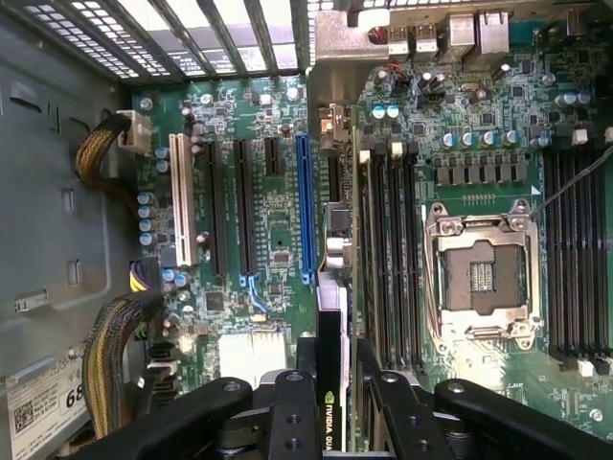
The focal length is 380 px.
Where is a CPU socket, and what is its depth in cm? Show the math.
Pixel: (482, 261)
Edge pixels: (480, 216), (484, 339)
Apparent size = sqrt((484 - 480)^2 + (339 - 216)^2) = 123 px
Actual size: about 8.2 cm
Depth = focal length * actual size / apparent size = 380 * 8.2 / 123 = 25.3 cm
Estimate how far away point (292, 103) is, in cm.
25.1
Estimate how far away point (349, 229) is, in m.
0.161
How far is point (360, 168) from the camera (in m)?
0.240
